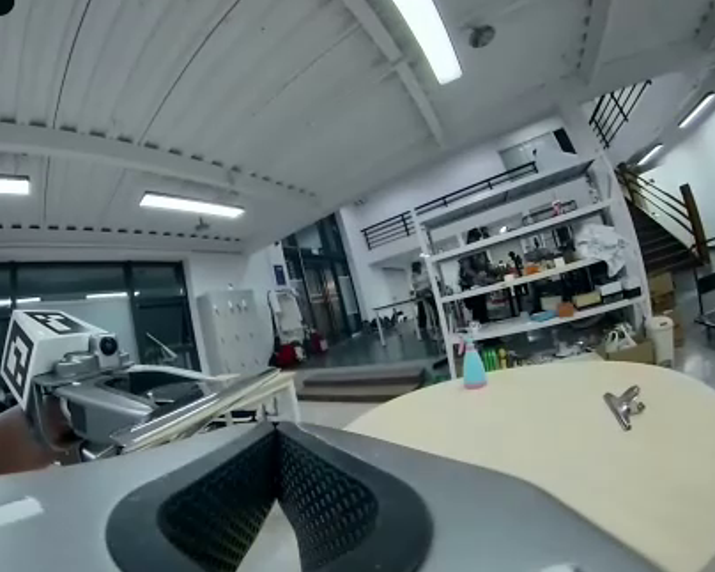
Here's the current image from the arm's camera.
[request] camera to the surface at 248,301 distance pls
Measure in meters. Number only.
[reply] 3.85
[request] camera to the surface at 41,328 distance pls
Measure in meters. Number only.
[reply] 0.12
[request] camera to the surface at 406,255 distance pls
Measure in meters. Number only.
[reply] 5.78
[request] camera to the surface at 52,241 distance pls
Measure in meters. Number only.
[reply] 1.87
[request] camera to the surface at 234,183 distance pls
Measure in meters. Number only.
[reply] 2.42
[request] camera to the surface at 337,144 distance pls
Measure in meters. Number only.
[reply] 2.62
